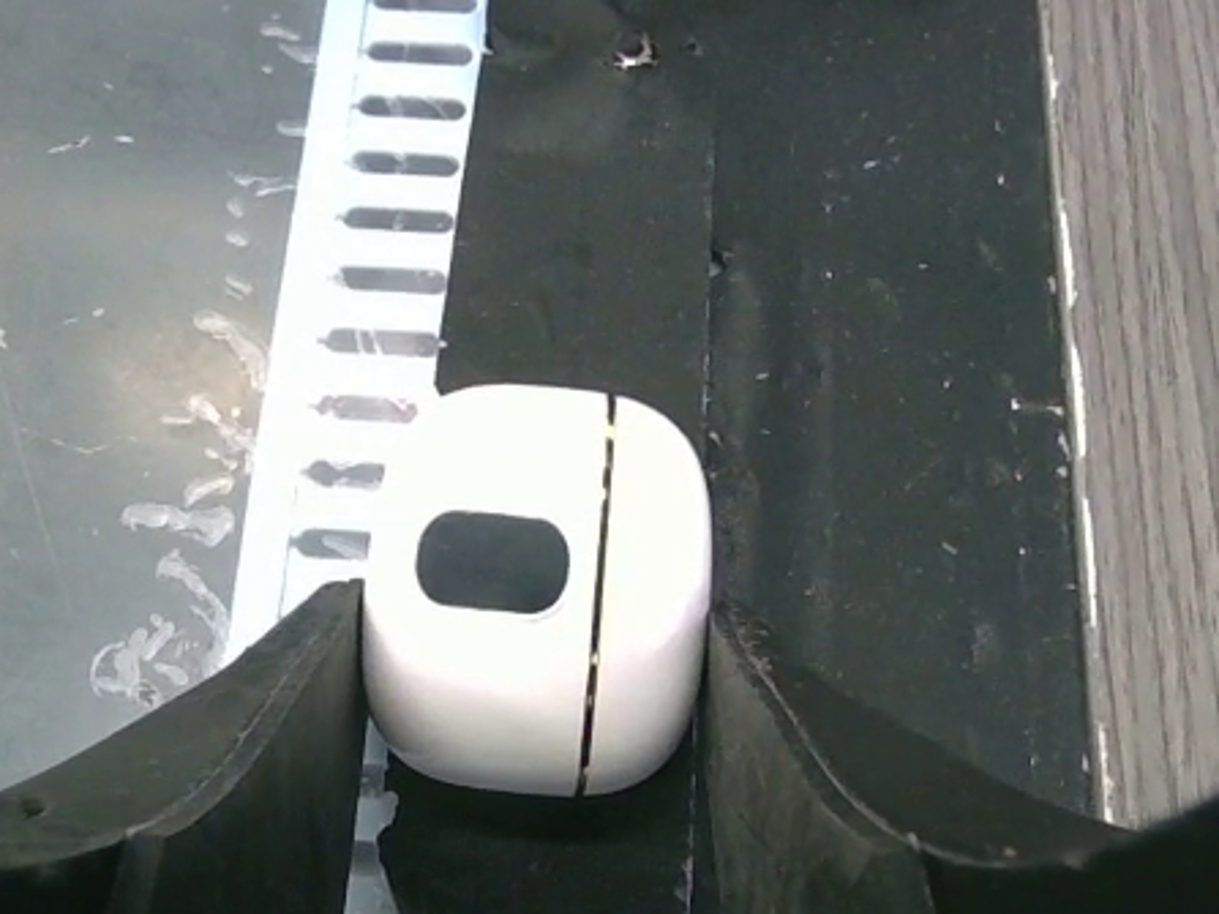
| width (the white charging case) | 43 millimeters |
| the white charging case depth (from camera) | 133 millimeters |
